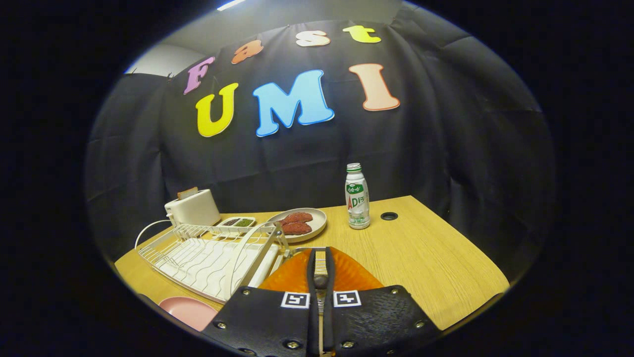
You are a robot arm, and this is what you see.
Input: Pick the nearer of point (401,118) and the table at pixel (426,258). Answer in a sentence.
Output: From the camera's viewpoint, the closer of point (401,118) and the table at pixel (426,258) is the table at pixel (426,258).
Input: how far apart the table at pixel (426,258) and point (401,118)
Answer in a sentence.
Output: Point (401,118) lies at a distance from the table at pixel (426,258) of about 57.6 centimeters.
Input: Which object has the greater depth, point (396,100) or point (222,236)? Answer in a sentence.
Output: Comparing point (396,100) with point (222,236), the object at greater depth is point (396,100).
